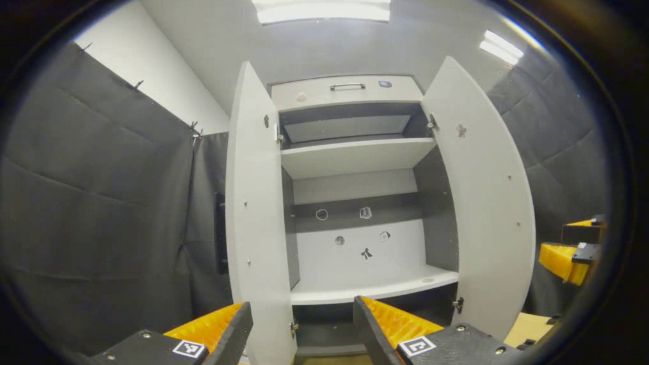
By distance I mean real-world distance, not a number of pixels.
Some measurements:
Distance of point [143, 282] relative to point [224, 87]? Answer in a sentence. The distance is about 2939 millimeters.
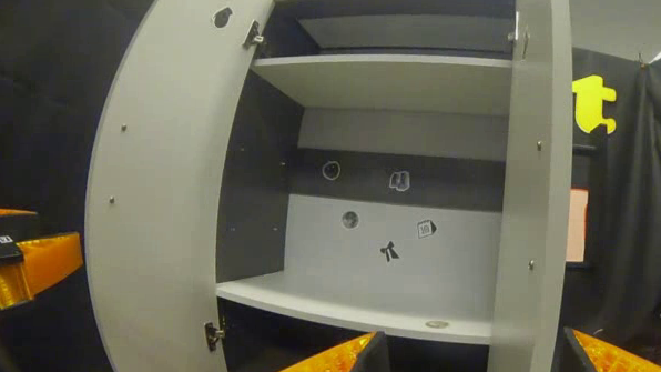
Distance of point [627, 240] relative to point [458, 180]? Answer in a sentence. The distance is about 752 millimeters.
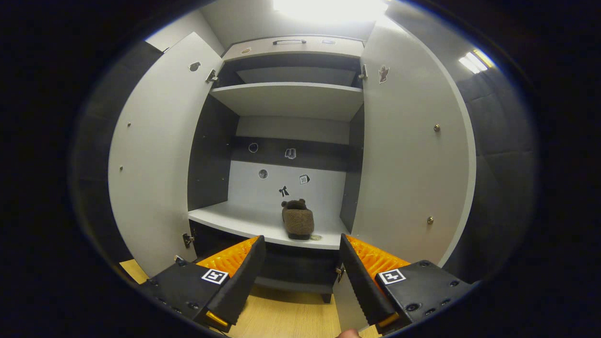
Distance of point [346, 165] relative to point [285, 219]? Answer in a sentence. The distance is about 358 millimeters.
